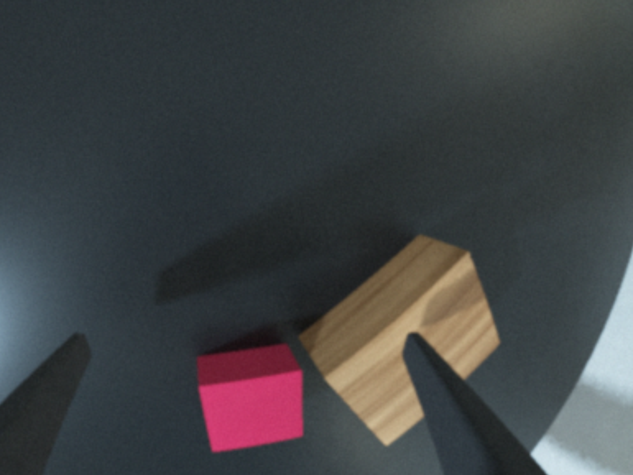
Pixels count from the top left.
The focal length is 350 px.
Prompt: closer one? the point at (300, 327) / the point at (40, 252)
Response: The point at (40, 252)

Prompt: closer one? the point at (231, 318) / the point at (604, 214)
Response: The point at (231, 318)

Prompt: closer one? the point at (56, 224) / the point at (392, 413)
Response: The point at (56, 224)

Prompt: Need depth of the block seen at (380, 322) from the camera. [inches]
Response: About 4.4 inches

